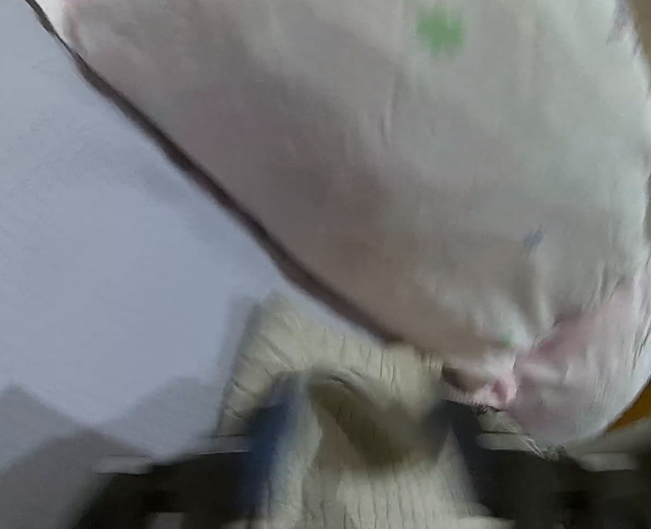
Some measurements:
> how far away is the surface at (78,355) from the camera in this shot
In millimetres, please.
111 millimetres
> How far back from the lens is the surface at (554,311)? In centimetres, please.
26.5 centimetres
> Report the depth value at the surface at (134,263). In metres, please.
0.145 metres
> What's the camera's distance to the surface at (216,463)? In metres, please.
0.067 metres
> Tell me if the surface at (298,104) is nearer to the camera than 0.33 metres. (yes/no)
Yes
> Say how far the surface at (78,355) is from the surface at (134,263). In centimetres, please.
4.9 centimetres
